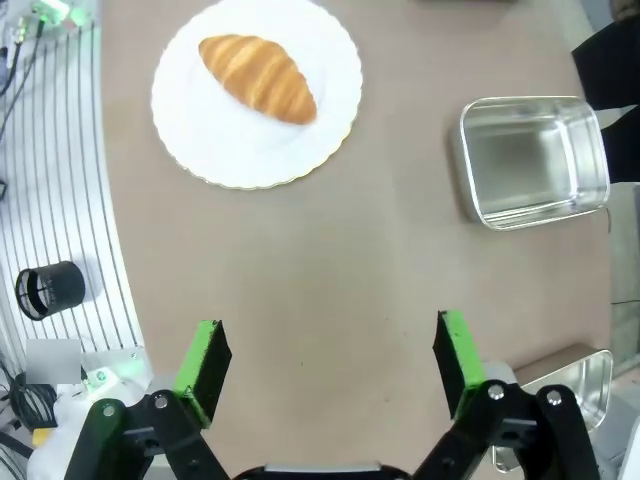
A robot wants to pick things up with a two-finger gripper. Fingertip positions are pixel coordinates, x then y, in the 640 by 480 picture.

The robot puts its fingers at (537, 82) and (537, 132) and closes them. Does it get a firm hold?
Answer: Yes

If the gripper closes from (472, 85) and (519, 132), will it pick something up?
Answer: Yes

